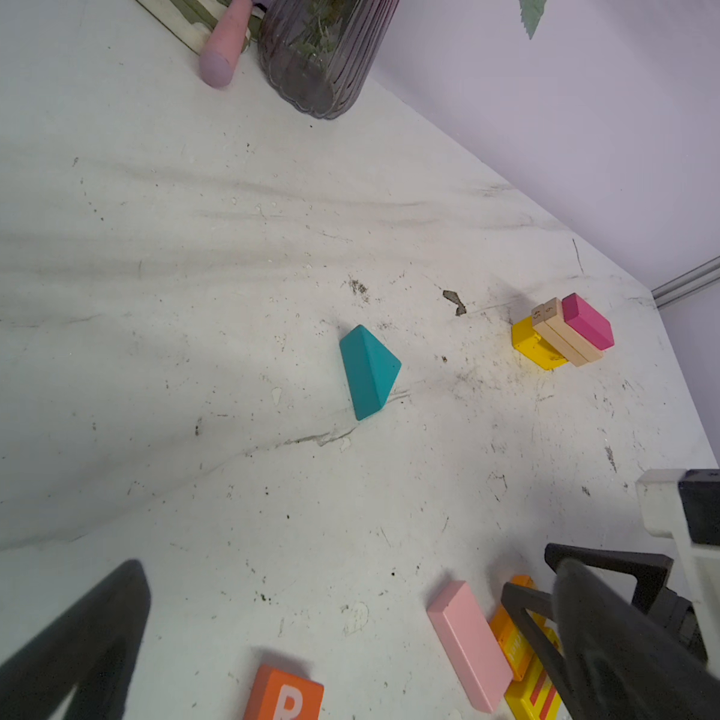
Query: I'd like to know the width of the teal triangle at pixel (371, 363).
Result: 1.5 inches.
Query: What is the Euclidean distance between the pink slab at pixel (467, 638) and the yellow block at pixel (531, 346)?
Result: 10.9 inches.
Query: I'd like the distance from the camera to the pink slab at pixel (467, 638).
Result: 9.8 inches.
